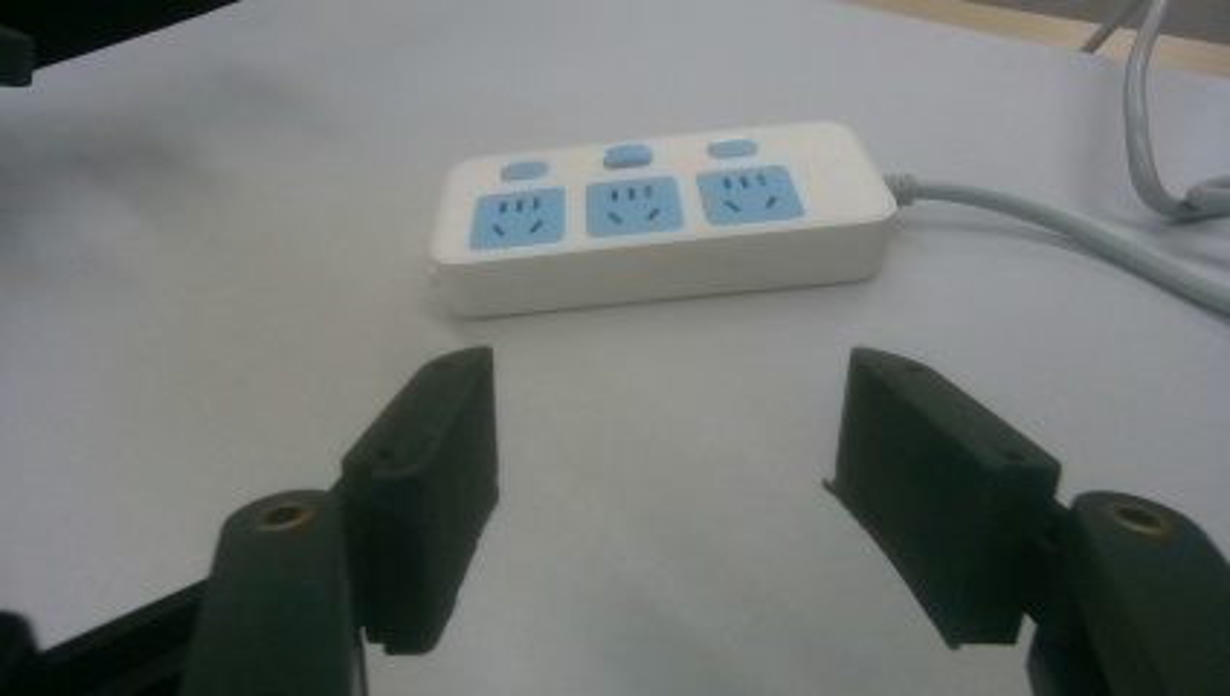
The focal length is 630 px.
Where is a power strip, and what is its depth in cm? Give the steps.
Pixel: (703, 213)
Edge pixels: (433, 239), (892, 196)
Size in pixels = √((892 - 433)² + (239 - 196)²) = 461 px
Actual size ≈ 16.6 cm
Depth = focal length · actual size / size in pixels = 630 · 16.6 / 461 = 22.7 cm
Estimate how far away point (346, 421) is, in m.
0.21
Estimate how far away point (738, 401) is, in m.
0.21
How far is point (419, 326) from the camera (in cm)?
24.3
